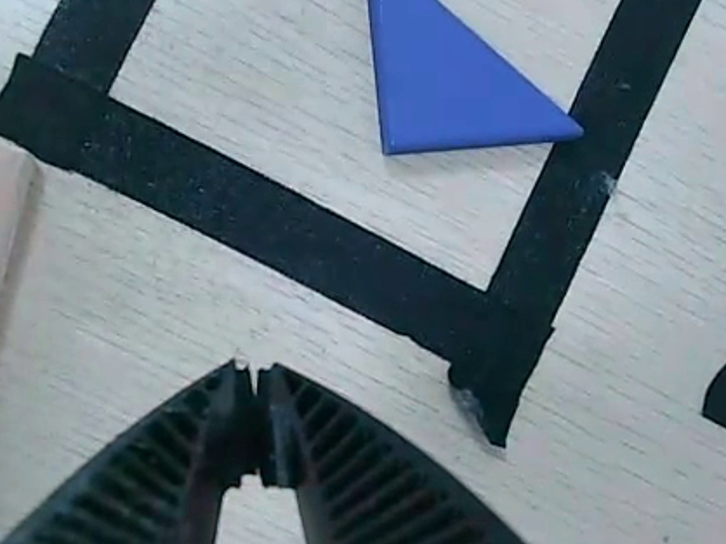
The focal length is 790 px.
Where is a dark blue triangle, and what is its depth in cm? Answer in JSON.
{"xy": [448, 70], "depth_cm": 18.2}
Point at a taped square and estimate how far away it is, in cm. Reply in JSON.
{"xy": [238, 205], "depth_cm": 18.4}
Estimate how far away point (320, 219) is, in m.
0.19
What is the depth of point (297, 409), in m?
0.12
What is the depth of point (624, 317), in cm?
19.4
